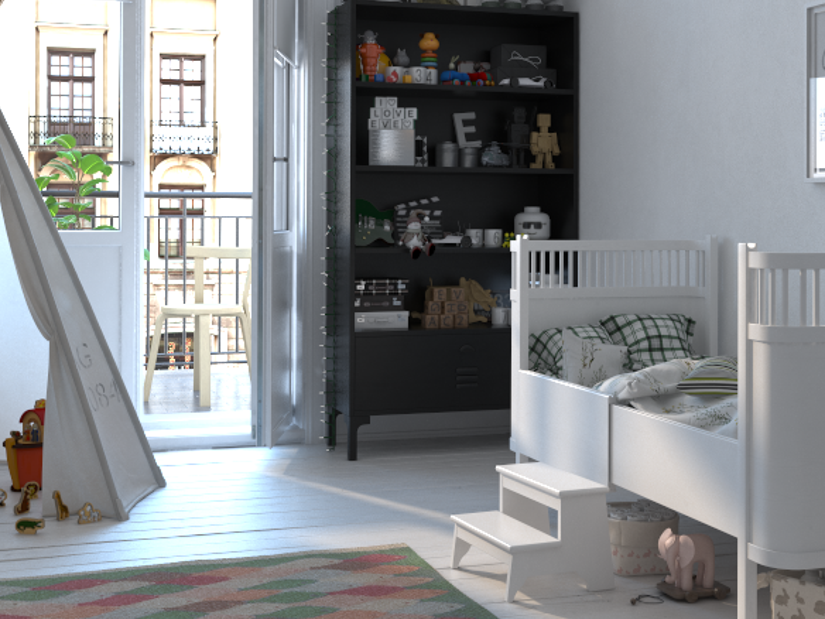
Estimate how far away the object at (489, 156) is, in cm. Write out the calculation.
Opposite edges: (450, 146), (524, 146)
Physical span ≈ 28.8 cm
Apparent span = 524 - 450 = 74 px
Focal length ≈ 1250 px
Depth = focal length * physical span / apparent span = 1250 * 28.8 / 74 = 486.5 cm
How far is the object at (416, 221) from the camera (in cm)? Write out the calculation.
Opposite edges: (424, 199), (424, 251)
Physical span ≈ 20.6 cm
Apparent span = 251 - 199 = 52 px
Depth = focal length * physical span / apparent span = 1250 * 20.6 / 52 = 495.2 cm
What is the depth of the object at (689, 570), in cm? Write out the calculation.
Opposite edges: (692, 534), (692, 602)
Physical span ≈ 16.0 cm
Apparent span = 602 - 534 = 68 px
Depth = focal length * physical span / apparent span = 1250 * 16.0 / 68 = 294.1 cm
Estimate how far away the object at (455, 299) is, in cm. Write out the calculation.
Opposite edges: (426, 289), (497, 304)
Physical span ≈ 28.4 cm
Apparent span = sqrt((497 - 426)^2 + (304 - 289)^2) = 73 px
Depth = focal length * physical span / apparent span = 1250 * 28.4 / 73 = 486.3 cm
